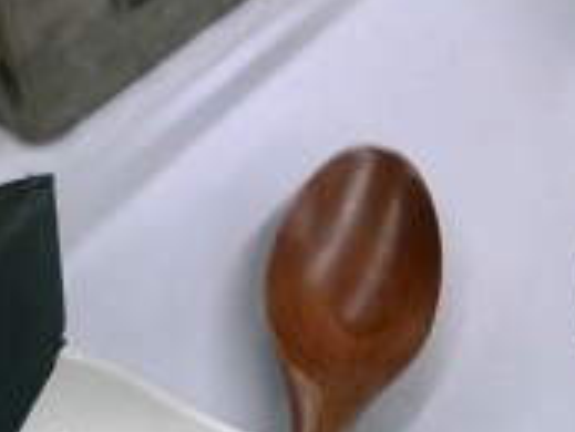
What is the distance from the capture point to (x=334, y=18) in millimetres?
265

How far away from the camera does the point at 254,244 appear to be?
20.1cm

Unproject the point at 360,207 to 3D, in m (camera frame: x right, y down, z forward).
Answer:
(0.018, -0.002, 0.180)

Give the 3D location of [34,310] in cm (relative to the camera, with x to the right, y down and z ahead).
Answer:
(-3.0, 1.1, 8.6)

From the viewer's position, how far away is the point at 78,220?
0.649 ft

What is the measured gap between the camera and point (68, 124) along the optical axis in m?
0.21

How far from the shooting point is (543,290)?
203mm

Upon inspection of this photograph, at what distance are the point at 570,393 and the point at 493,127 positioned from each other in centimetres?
9.1

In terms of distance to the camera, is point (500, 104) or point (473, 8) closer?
point (500, 104)

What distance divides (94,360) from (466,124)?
143 mm

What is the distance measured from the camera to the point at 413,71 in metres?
0.25

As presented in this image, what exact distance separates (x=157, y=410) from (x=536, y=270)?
113mm

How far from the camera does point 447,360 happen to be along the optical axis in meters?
0.19

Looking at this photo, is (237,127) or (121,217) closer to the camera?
(121,217)

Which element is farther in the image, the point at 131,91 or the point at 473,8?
the point at 473,8

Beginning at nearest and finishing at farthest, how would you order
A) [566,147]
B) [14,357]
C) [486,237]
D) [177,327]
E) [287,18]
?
[14,357] < [177,327] < [486,237] < [566,147] < [287,18]

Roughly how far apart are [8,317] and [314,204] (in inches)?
4.29

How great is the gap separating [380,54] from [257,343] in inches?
4.81

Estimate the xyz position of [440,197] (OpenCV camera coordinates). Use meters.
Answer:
(0.046, -0.006, 0.219)

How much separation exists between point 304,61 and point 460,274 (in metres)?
0.09

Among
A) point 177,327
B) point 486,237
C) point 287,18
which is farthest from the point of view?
point 287,18

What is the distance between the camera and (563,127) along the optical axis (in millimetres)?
243

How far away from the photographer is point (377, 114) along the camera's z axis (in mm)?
237
